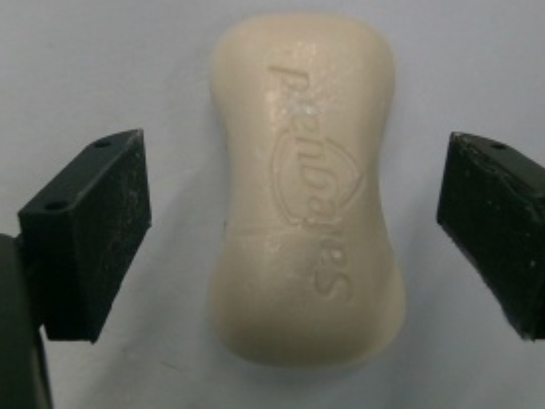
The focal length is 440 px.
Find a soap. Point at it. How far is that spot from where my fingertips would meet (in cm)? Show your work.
Where the fingertips would meet: at (286, 151), depth ≈ 10.8 cm
Soap: at (306, 294), depth ≈ 10.2 cm
Ahead = object depth − fingertip depth = 10.2 − 10.8 = -0.6 cm
Right of the fingertips ≈ 0.4 cm
Down from the fingertips ≈ 3.4 cm
Straight-line distance = √(ahead² + right² + down²) = √((-0.6)² + 0.4² + 3.4²) = 3.5 cm
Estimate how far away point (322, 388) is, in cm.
12.9
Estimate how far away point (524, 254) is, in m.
0.079
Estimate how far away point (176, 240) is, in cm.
13.3
